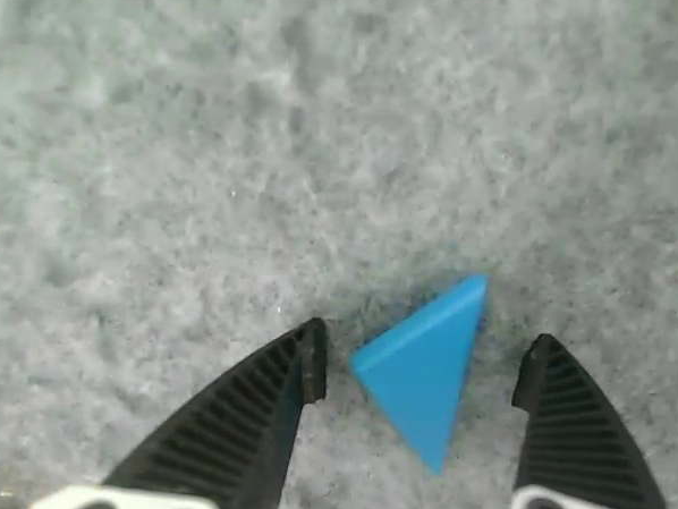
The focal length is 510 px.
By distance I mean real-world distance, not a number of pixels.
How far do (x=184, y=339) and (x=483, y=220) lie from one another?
7.1cm

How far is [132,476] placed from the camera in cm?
8.3

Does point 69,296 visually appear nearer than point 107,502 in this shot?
No

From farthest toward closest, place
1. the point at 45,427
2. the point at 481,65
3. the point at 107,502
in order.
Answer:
the point at 45,427, the point at 481,65, the point at 107,502

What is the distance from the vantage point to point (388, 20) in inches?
3.86

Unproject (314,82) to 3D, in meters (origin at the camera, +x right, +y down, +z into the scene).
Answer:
(-0.005, -0.034, 0.101)

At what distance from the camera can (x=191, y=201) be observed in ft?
0.35

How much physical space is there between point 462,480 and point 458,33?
4.11 inches

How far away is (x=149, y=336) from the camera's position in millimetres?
115

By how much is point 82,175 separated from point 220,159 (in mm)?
29

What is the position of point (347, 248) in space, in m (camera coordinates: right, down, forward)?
(0.002, -0.001, 0.110)

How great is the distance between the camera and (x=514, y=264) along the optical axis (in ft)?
0.37

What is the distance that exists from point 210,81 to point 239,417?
0.214 feet

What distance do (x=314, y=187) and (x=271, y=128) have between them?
0.048ft

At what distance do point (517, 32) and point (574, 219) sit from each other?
41 mm

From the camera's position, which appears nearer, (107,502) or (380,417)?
(107,502)

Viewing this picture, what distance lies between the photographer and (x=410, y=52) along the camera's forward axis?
0.327ft

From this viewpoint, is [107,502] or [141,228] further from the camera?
[141,228]

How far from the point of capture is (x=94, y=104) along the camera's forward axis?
0.340 feet

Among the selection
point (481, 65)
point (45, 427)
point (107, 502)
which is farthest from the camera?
point (45, 427)

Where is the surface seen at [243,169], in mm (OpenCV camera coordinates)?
(-20, -17, 106)

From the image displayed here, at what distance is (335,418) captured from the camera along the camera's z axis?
123 mm

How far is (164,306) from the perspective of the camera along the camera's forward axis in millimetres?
113
